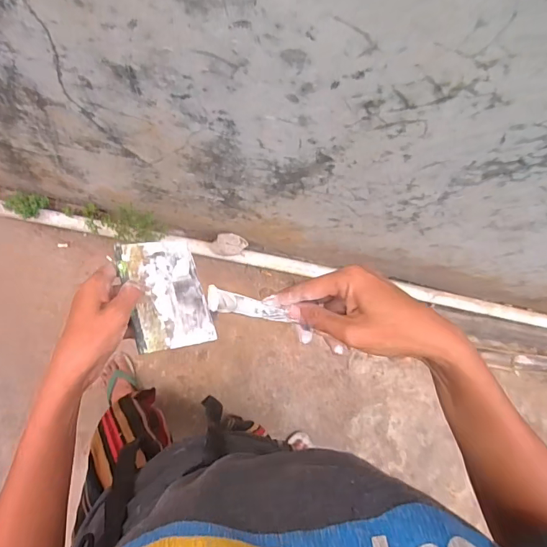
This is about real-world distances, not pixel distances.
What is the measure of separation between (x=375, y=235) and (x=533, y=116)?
0.509 m

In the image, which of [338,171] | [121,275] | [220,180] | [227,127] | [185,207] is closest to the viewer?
[121,275]

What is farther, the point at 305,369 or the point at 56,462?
the point at 305,369

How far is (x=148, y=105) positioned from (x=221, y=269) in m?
0.695

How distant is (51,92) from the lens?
2.135 feet

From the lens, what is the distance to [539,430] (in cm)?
149.0

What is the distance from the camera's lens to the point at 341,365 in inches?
53.02

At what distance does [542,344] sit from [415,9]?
4.492 feet

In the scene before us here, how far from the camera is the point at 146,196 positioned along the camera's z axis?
109.1 centimetres

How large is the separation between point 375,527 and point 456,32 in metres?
0.467

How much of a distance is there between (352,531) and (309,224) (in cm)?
87.3

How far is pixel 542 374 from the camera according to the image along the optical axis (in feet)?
4.895

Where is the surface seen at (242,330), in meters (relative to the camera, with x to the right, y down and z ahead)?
(-0.100, 0.170, 1.283)

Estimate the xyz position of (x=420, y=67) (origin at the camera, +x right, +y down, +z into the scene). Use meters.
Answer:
(0.169, -0.242, 0.510)

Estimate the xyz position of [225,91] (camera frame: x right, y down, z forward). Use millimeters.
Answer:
(-71, -265, 601)

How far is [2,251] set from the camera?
1162 mm

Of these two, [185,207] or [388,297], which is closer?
[388,297]

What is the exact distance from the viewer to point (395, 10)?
1.429 feet

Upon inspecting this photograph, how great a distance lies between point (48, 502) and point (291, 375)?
1026 millimetres

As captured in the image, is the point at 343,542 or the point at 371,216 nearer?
the point at 343,542

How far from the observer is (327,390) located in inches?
52.44

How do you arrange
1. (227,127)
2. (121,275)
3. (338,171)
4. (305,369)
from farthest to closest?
(305,369), (338,171), (227,127), (121,275)

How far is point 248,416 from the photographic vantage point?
1.268 metres
